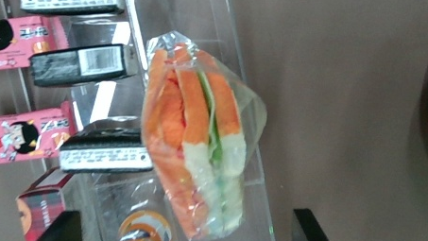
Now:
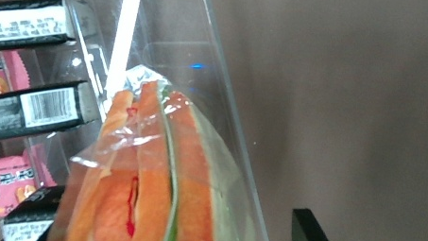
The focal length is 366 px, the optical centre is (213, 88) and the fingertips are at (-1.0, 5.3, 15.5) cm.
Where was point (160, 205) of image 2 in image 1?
[201, 111]
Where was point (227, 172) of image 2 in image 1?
[244, 95]
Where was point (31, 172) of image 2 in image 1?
[67, 122]
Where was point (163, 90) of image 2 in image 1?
[191, 48]
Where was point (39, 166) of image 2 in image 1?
[73, 117]
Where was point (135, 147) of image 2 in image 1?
[178, 81]
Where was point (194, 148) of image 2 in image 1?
[220, 81]
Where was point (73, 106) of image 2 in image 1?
[119, 60]
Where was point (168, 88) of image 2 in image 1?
[195, 47]
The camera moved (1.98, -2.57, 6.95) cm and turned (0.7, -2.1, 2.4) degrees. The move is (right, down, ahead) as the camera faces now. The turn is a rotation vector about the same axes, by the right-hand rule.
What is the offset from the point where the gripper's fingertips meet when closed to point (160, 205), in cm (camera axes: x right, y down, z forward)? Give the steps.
In image 1: (201, 111)
Lens distortion: small
With the camera's turn undone = (201, 111) rotated by (-0.7, 2.1, -2.4) degrees = (215, 116)
Disparity in y = 116 - 205 = -89 px
Pixels from centre = 116 - 88 = 28 px
Depth = (focal length × move down - pixels from centre × move ahead) / disparity = (366 × (-2.57) - 28 × 6.95) / (-89) = (-940.62 - 194.6) / (-89) = -1135.22 / (-89) = 12.8 cm
Right of the camera = (x - centre x) × depth / focal length = (160 - 213) × 12.8 / 366 = -1.9 cm
Down from the camera = (y - centre y) × depth / focal length = (205 - 88) × 12.8 / 366 = 4.1 cm
Offset = (right, down, depth) - fingertips = (-1.9, 4.1, 12.8) - (-1.0, 5.3, 15.5) = (-0.9, -1.2, -2.7) cm
Between the fingers? maybe
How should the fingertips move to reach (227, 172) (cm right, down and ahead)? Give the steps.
In image 1: (244, 95)
Lens distortion: small
With the camera's turn undone = (244, 95) rotated by (-0.7, 2.1, -2.4) degrees = (258, 98)
Disparity in y = 98 - 172 = -74 px
Pixels from centre = 98 - 88 = 10 px
Depth = (focal length × move down - pixels from centre × move ahead) / disparity = (366 × (-2.57) - 10 × 6.95) / (-74) = (-940.62 - 69.5) / (-74) = -1010.12 / (-74) = 13.7 cm
Right of the camera = (x - centre x) × depth / focal length = (227 - 213) × 13.7 / 366 = 0.5 cm
Down from the camera = (y - centre y) × depth / focal length = (172 - 88) × 13.7 / 366 = 3.1 cm
Offset = (right, down, depth) - fingertips = (0.5, 3.1, 13.7) - (-1.0, 5.3, 15.5) = (1.5, -2.2, -1.8) cm
Between the fingers? no
